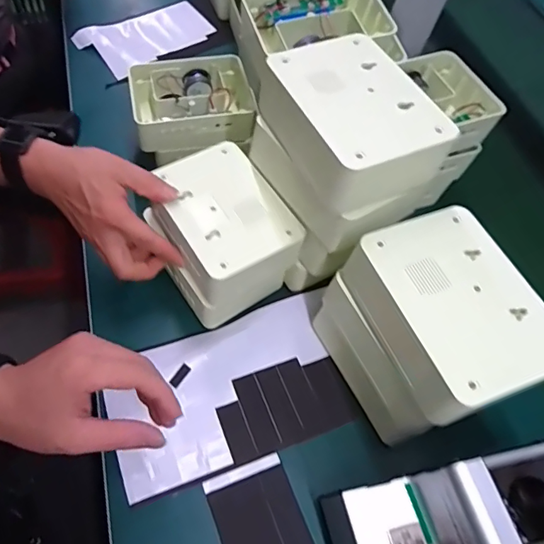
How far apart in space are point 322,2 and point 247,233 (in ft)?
0.92

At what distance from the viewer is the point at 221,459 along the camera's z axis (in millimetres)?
440

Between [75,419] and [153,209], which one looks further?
[153,209]

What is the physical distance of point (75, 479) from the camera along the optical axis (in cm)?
50.2

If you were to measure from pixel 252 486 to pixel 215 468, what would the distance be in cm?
3.5

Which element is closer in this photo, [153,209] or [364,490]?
[364,490]

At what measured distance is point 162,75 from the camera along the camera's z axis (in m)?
0.55

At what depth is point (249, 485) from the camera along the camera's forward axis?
437 millimetres

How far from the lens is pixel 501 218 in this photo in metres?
0.71

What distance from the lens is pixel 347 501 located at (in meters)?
0.37

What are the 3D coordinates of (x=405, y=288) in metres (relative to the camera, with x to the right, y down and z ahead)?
(0.095, 0.010, 0.363)

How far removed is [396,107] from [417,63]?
0.658ft

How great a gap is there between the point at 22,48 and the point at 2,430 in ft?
2.37

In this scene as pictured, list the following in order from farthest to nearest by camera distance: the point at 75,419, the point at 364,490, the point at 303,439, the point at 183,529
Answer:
the point at 303,439, the point at 183,529, the point at 364,490, the point at 75,419

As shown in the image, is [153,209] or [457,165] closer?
[153,209]

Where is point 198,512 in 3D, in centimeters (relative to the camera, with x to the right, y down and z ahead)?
(-6.6, 20.7, 42.1)

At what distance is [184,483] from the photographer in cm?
42.7

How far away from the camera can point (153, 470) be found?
0.42m

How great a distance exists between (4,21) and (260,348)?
0.69 meters

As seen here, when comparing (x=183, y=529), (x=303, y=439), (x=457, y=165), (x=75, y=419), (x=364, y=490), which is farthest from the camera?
(x=457, y=165)

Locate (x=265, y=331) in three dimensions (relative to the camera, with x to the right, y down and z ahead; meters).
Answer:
(-0.010, 0.061, 0.500)

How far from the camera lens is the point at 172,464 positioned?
0.43m

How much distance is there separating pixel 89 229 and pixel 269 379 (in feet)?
0.76
